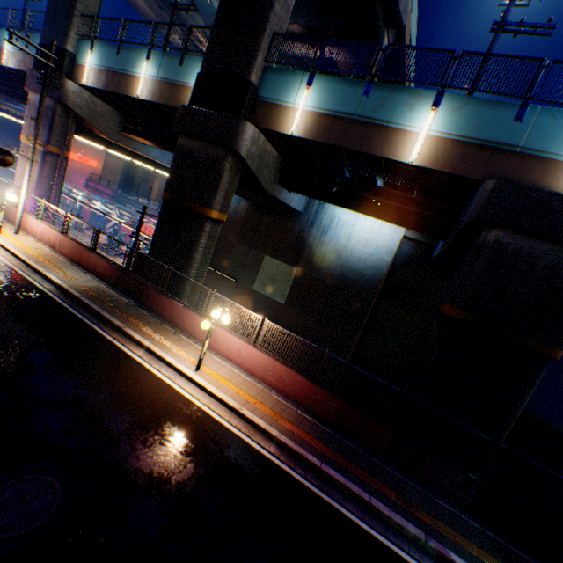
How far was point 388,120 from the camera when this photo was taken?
1059 centimetres

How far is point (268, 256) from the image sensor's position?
889 inches

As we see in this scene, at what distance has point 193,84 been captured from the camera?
46.5 ft

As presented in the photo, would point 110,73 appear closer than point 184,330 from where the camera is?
No

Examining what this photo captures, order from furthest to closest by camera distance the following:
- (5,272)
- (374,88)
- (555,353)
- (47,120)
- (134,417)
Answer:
1. (47,120)
2. (5,272)
3. (374,88)
4. (555,353)
5. (134,417)

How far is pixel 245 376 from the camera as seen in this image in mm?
10375

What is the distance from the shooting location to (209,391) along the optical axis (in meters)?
8.95

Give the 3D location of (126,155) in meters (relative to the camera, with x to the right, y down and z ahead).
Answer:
(-13.00, -10.57, 23.58)

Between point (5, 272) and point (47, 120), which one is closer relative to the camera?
point (5, 272)

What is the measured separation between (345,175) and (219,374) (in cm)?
1119

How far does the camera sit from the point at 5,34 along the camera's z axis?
68.7 ft

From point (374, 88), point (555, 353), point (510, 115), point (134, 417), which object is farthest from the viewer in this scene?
point (374, 88)

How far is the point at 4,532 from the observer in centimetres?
430

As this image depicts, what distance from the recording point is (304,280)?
21.4m

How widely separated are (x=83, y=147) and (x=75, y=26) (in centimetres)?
3700

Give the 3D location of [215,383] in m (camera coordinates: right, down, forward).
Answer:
(-2.17, 3.40, 9.34)

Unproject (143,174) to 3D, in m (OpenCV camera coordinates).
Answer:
(-35.43, -27.50, 72.44)

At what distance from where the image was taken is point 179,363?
31.7 feet

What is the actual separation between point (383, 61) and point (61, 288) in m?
15.7

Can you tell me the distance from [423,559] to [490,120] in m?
12.5

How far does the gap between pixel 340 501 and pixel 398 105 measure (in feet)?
42.0

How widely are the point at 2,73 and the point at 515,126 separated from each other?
3735 cm
